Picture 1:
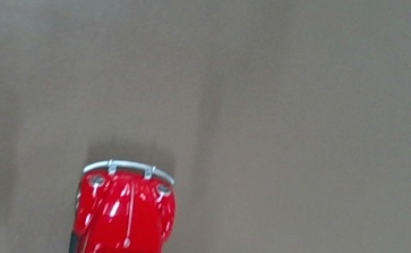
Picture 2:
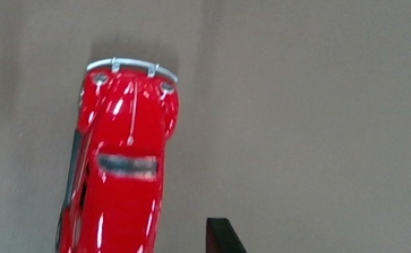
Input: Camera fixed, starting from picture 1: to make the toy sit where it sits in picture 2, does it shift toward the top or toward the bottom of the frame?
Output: toward the top
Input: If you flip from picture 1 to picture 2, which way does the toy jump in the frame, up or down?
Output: up
